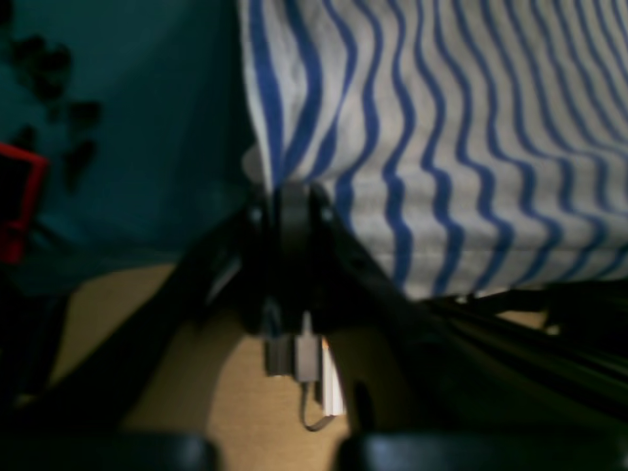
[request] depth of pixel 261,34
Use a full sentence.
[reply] Pixel 261,34 has a depth from the camera of 0.173 m.
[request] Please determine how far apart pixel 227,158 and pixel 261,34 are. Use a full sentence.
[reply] The Euclidean distance from pixel 227,158 to pixel 261,34 measures 0.063 m.
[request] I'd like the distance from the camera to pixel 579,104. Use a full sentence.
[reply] Looking through the camera, pixel 579,104 is about 0.236 m away.
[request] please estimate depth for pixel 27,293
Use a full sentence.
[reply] In camera coordinates, pixel 27,293 has a depth of 0.188 m.
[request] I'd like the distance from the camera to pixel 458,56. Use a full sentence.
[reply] Pixel 458,56 sits 0.214 m from the camera.
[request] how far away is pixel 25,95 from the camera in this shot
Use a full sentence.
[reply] Seen from the camera, pixel 25,95 lies at a depth of 0.166 m.
